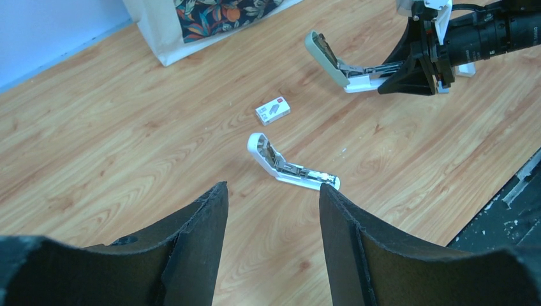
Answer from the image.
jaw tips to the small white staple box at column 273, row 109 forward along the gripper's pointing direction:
28.5 centimetres
